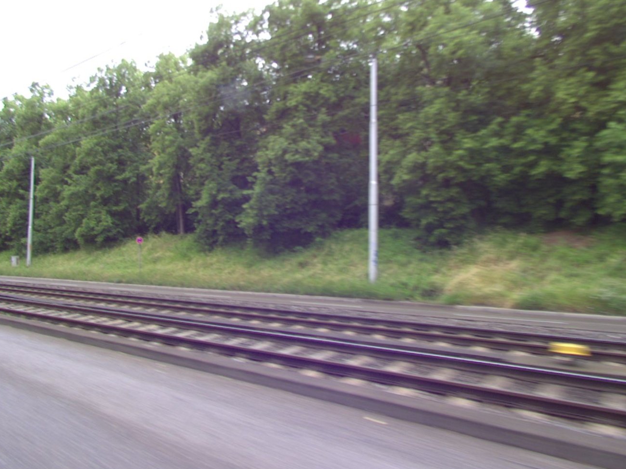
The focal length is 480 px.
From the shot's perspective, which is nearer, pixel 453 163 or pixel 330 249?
pixel 453 163

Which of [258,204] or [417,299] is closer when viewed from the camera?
[417,299]

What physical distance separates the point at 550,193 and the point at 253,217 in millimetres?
14485

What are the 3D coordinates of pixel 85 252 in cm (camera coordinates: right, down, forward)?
(-1911, 143, 3870)

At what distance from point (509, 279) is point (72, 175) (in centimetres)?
3479

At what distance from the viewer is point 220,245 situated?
3150cm

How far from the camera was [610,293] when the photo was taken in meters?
16.6

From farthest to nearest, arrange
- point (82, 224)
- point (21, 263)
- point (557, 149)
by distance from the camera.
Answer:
1. point (21, 263)
2. point (82, 224)
3. point (557, 149)

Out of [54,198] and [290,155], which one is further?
[54,198]

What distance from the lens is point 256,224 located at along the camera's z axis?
26200 mm

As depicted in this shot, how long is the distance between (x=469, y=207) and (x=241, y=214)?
13.6m

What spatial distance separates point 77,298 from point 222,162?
16.5 meters

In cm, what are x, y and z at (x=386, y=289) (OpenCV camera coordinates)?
(312, 229, 2087)

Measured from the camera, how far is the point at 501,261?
2112 cm

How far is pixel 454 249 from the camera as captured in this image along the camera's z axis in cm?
2284

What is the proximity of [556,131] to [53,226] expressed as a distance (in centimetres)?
3941

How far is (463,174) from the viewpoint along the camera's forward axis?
72.7 feet

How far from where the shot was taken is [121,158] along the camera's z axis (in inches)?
1583

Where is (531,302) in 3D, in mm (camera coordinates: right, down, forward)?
(7660, 2364, 17613)

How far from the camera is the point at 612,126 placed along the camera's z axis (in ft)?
67.4

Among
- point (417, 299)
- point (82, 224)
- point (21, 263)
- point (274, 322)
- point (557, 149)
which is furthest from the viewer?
point (21, 263)

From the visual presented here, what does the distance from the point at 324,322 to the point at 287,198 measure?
15276 millimetres

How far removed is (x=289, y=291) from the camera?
23293 millimetres
